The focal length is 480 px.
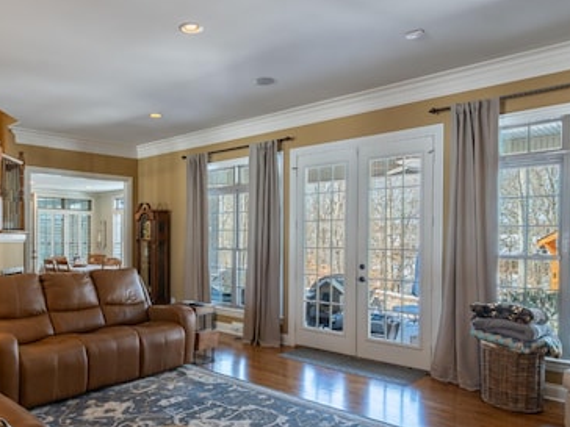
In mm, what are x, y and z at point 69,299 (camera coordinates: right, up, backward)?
(-1921, -767, -3943)

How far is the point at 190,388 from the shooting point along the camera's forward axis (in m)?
3.81

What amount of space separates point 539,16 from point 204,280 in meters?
4.50

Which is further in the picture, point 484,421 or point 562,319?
point 562,319

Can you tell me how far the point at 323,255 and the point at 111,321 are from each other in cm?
246

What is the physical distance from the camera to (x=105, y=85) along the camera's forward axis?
4445 mm

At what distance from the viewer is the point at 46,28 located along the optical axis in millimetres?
3225

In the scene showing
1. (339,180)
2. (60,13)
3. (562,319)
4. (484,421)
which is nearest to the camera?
(60,13)

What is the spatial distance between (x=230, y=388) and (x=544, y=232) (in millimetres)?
2886

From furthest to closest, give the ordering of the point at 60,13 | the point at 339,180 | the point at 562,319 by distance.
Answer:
the point at 339,180
the point at 562,319
the point at 60,13

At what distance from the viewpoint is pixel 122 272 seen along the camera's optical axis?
455cm

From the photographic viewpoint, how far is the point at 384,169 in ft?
16.8

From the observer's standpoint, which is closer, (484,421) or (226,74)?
(484,421)

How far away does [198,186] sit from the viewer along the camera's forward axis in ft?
21.2

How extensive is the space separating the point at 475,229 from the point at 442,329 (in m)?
0.92

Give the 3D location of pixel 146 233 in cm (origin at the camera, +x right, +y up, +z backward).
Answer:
(-209, -31, -688)

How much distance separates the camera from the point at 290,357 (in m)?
5.06

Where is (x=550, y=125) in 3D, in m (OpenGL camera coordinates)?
(2.10, 0.69, -4.41)

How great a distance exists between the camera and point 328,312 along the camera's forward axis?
544cm

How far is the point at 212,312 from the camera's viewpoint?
5.25m

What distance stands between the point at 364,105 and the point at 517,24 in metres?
1.72

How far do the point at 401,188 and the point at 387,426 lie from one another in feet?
8.04
